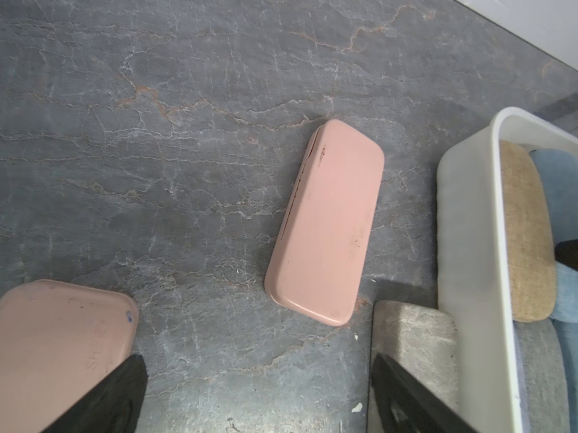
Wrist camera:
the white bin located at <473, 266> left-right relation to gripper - right
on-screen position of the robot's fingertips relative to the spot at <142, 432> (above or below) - above
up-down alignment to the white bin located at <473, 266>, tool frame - down 4.5cm
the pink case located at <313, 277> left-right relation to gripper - right
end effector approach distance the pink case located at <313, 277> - 8.9cm
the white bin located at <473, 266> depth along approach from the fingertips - 12.0cm
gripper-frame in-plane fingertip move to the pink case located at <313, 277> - right 4.0cm and down 3.1cm
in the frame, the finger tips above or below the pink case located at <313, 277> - below
